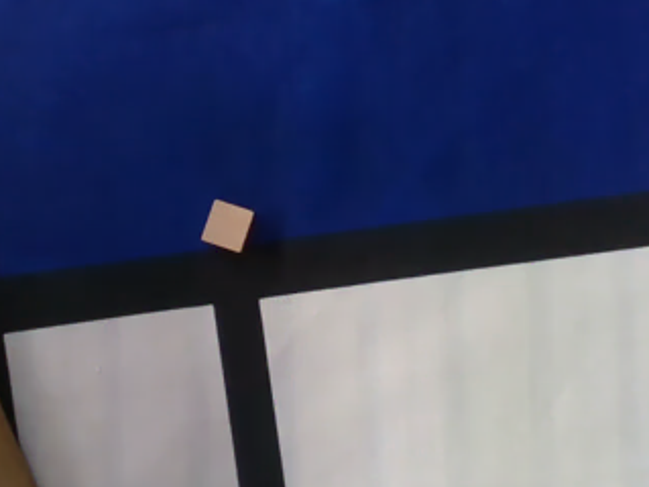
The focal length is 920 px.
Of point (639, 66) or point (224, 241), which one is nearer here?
point (224, 241)

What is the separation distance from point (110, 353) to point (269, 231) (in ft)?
0.30

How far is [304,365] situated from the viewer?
0.42 m

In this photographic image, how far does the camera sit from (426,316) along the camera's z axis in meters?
0.43

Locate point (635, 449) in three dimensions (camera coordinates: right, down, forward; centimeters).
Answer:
(14.5, 9.6, 43.3)

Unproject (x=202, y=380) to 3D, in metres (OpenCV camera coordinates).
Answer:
(-0.057, 0.063, 0.422)

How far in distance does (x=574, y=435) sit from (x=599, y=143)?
136 millimetres

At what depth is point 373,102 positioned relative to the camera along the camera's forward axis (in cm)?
43.2

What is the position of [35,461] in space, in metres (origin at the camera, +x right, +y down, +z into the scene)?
(-0.133, 0.100, 0.416)

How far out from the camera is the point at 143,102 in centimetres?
42.5

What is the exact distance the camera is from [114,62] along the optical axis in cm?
42.4

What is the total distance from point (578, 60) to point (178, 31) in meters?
0.19

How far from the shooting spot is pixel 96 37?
42.4 cm

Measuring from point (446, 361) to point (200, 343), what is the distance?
0.377 feet

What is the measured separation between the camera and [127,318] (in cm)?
42.1

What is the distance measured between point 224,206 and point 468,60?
134mm

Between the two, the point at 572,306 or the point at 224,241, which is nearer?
the point at 224,241

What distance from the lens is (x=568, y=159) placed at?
1.429ft

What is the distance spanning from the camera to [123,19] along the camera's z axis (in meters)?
0.42

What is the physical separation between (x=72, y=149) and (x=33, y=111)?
2.5 centimetres
